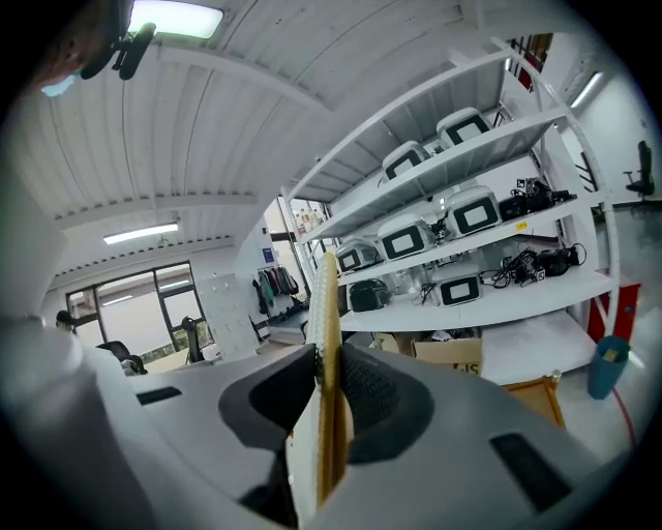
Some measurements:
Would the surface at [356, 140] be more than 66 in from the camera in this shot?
nope
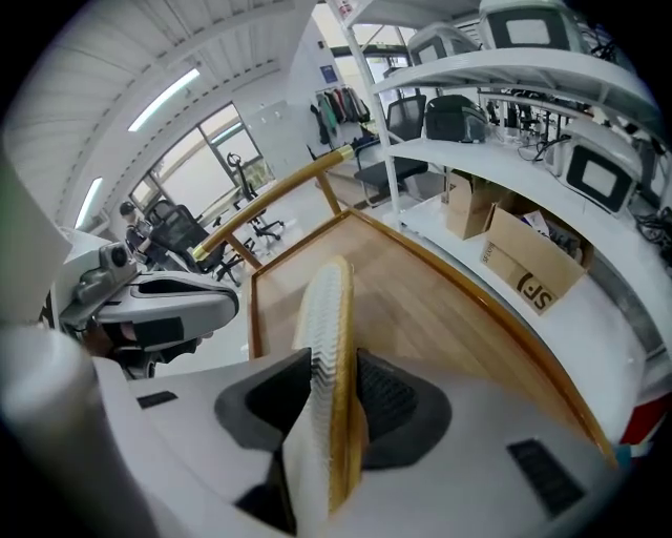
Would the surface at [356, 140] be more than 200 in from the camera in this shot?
nope
